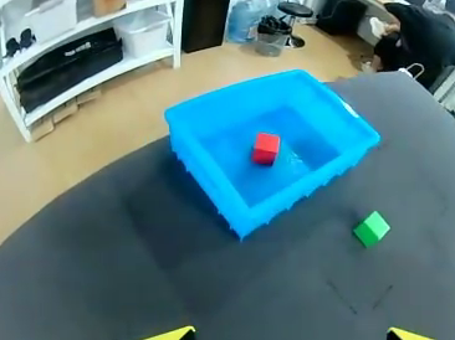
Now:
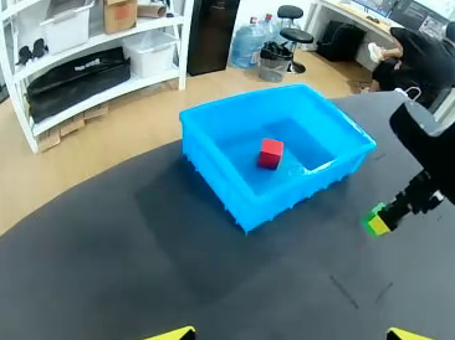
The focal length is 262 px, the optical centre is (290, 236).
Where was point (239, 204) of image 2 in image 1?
[232, 210]
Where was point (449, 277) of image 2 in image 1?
[449, 275]
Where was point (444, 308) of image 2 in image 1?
[442, 308]
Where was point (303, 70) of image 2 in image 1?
[303, 44]
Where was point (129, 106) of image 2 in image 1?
[123, 87]
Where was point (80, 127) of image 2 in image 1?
[73, 112]
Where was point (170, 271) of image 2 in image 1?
[165, 281]
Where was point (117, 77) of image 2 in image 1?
[109, 59]
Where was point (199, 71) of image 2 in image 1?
[194, 47]
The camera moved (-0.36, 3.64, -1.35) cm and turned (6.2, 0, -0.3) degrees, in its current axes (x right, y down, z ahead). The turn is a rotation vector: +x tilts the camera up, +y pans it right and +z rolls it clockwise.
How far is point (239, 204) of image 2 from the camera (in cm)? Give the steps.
In image 1: (232, 210)
Lens distortion: small
Corrected for the turn = (232, 210) rotated by (-6.2, 0, 0.3) degrees = (232, 238)
Shift in y = 238 − 204 = 34 px
Pixels from centre = 238 − 236 = 2 px
Depth = (focal length × move down − pixels from centre × move ahead) / shift = (262 × 3.64 − 2 × (-1.35)) / 34 = (953.68 − (-2.7)) / 34 = 956.38 / 34 = 28.1 cm
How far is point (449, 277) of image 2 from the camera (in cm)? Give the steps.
In image 1: (449, 275)
Lens distortion: too large to triangulate
Depth ≈ 36.6 cm
